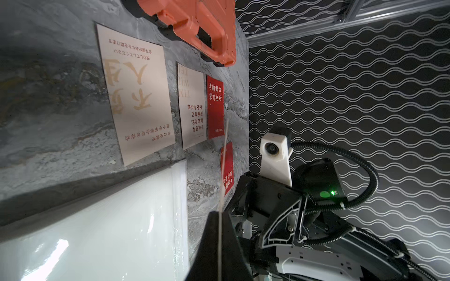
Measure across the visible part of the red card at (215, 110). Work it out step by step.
Actual size ≈ 14.1 cm
Edge pixels: (215, 79), (216, 136)
Apparent size = √((216 - 215)² + (136 - 79)²) = 57 px
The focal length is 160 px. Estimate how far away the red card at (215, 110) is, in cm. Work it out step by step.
Distance from the camera = focal length · actual size / apparent size = 160 · 14.1 / 57 = 39.6 cm
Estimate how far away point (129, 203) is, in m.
0.172
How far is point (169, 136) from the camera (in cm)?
25.6
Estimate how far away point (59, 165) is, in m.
0.133
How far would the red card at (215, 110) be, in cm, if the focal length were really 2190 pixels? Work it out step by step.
Distance from the camera = focal length · actual size / apparent size = 2190 · 14.1 / 57 = 541.7 cm
